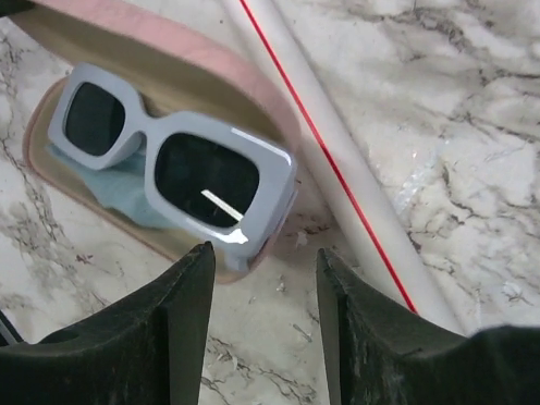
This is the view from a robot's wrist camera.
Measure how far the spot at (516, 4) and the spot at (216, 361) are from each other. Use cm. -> 23.9 centimeters.
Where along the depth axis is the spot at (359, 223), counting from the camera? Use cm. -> 18.8 centimeters.
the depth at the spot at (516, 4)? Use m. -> 0.200 meters.
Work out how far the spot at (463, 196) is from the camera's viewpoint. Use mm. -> 198 millimeters.
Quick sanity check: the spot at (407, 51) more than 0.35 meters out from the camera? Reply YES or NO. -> NO.
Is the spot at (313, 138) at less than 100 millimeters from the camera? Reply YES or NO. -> NO.
